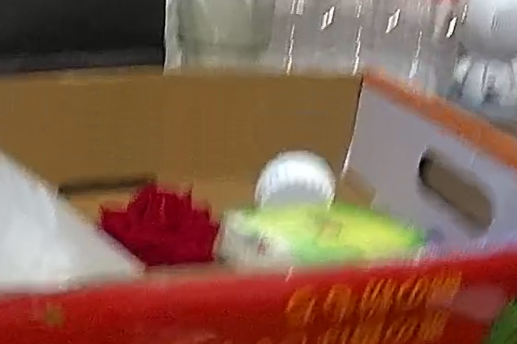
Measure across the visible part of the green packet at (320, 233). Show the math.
Actual size ≈ 8.0 cm
Opposite edges: (219, 238), (419, 229)
Apparent size = √((419 - 219)² + (238 - 229)²) = 200 px
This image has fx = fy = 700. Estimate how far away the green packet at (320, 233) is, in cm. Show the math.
Depth = focal length · actual size / apparent size = 700 · 8.0 / 200 = 28.0 cm
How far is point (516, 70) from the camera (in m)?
0.632
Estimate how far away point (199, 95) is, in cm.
39.7
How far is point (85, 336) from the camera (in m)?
0.181
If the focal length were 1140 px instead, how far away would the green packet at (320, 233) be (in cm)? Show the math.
Depth = focal length · actual size / apparent size = 1140 · 8.0 / 200 = 45.6 cm
